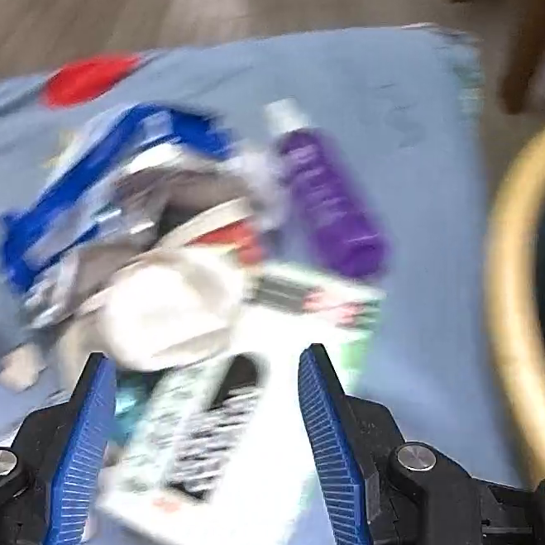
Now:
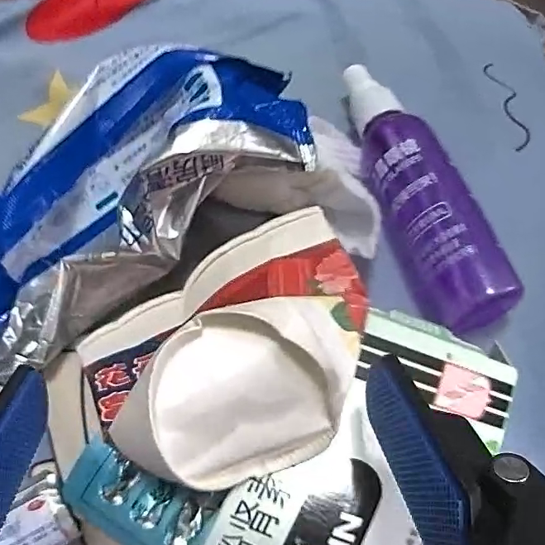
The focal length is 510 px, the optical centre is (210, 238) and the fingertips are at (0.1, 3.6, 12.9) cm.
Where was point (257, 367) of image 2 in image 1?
[172, 287]
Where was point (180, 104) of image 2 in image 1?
[140, 140]
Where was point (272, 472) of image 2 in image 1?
[189, 363]
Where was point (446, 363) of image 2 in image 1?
[326, 289]
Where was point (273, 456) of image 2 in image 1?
[187, 348]
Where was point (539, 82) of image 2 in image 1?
[437, 93]
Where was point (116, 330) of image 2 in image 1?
[104, 290]
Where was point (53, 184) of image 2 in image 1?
[62, 202]
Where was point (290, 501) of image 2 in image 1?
[200, 379]
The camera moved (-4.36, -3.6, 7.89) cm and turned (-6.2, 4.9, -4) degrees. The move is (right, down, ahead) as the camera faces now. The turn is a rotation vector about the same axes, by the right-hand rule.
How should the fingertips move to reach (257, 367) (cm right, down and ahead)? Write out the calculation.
In image 1: (172, 287)
Lens distortion: small
Without the rotation = (172, 287) rotated by (6.2, -4.9, 4) degrees = (127, 228)
Disparity in y = 228 − 367 = -139 px
Pixels from centre = 228 − 238 = -10 px
Depth = (focal length × move down − pixels from centre × move ahead) ÷ disparity = (510 × (-3.6) − (-10) × 7.89) ÷ (-139) = (-1836 − (-78.9)) ÷ (-139) = -1757.1 ÷ (-139) = 12.6 cm
Right of the camera = (x − centre x) × depth ÷ focal length = (257 − 210) × 12.6 ÷ 510 = 1.2 cm
Down from the camera = (y − centre y) × depth ÷ focal length = (367 − 238) × 12.6 ÷ 510 = 3.2 cm
Offset = (right, down, depth) − fingertips = (1.2, 3.2, 12.6) − (0.1, 3.6, 12.9) = (1.1, -0.4, -0.3) cm
Would closing now pinch that exact spot? yes
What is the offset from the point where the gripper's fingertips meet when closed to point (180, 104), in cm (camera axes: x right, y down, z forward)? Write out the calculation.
In image 1: (140, 140)
Lens distortion: small
Without the rotation = (140, 140) rotated by (6.2, -4.9, 4) degrees = (102, 73)
Disparity in x = 102 − 180 = -78 px
Pixels from centre = 102 − 210 = -108 px
Depth = (focal length × move right − pixels from centre × move ahead) ÷ disparity = (510 × (-4.36) − (-108) × 7.89) ÷ (-78) = (-2223.6 − (-852.12)) ÷ (-78) = -1371.48 ÷ (-78) = 17.6 cm
Right of the camera = (x − centre x) × depth ÷ focal length = (180 − 210) × 17.6 ÷ 510 = -1.0 cm
Down from the camera = (y − centre y) × depth ÷ focal length = (104 − 238) × 17.6 ÷ 510 = -4.6 cm
Offset = (right, down, depth) − fingertips = (-1.0, -4.6, 17.6) − (0.1, 3.6, 12.9) = (-1.1, -8.2, 4.7) cm
Would closing now pinch that exact spot? no
